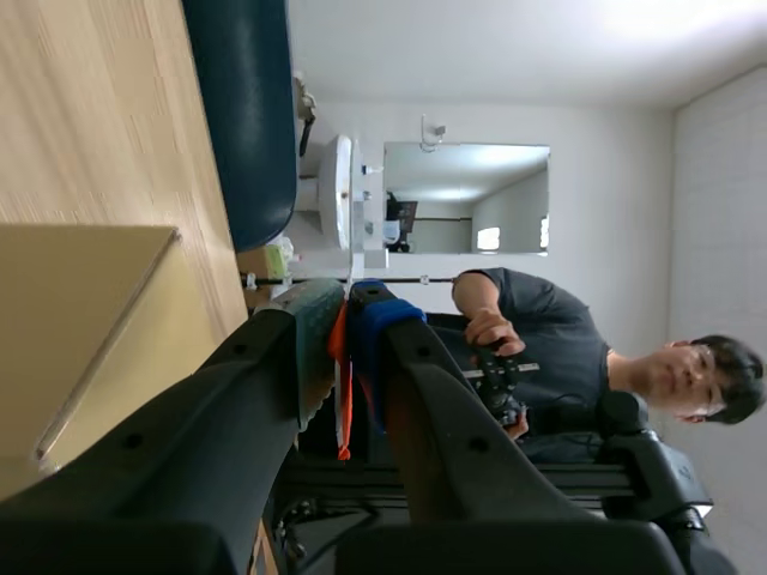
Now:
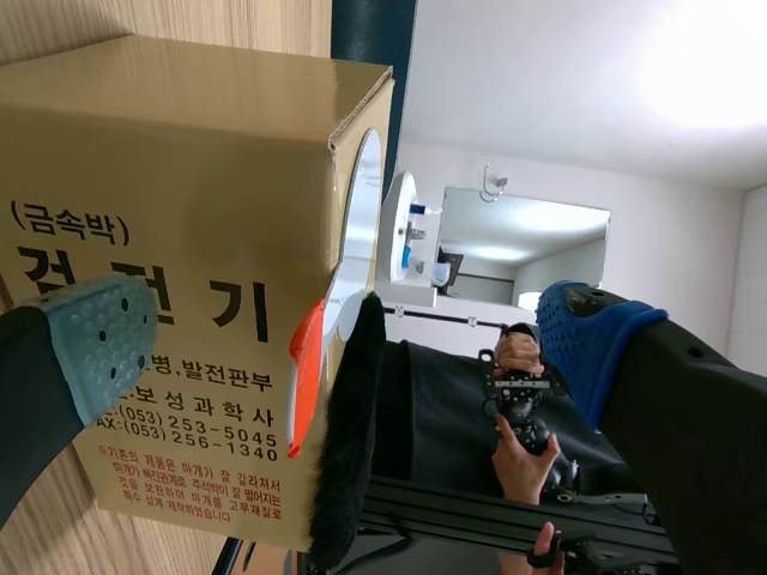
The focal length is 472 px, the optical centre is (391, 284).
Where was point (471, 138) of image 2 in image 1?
[402, 89]
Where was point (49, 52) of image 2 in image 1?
out of view
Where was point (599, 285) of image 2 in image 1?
[547, 221]
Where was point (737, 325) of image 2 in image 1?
[678, 241]
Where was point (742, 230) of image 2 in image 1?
[675, 149]
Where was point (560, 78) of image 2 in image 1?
[480, 20]
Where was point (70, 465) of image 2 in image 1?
out of view
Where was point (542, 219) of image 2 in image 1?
[485, 162]
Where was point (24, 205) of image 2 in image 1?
out of view
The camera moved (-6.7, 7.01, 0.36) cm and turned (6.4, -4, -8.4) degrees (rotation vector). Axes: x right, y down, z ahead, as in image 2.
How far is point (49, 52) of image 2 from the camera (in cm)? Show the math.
Same point in image 1: out of view, so can't triangulate
Estimated depth ≈ 14.5 cm
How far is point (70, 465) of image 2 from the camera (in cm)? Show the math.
Same point in image 1: out of view, so can't triangulate
Estimated depth ≈ 18.1 cm
